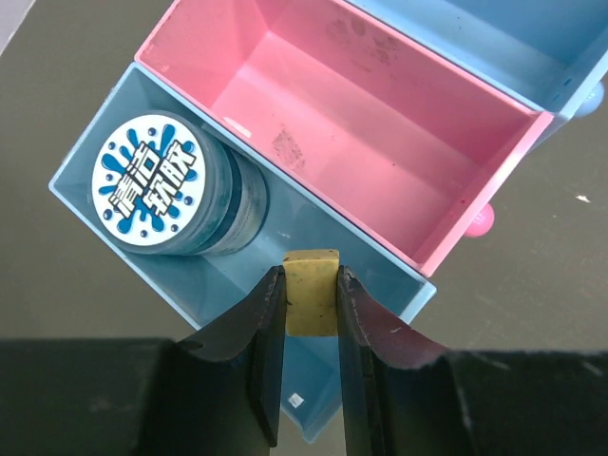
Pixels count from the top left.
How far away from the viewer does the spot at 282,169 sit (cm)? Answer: 15.3 cm
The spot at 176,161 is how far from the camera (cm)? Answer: 16.0 cm
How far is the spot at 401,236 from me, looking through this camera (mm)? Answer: 208 mm
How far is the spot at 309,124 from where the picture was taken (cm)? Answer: 22.6 cm
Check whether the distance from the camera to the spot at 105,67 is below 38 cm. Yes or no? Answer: Yes
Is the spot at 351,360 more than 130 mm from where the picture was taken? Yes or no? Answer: No
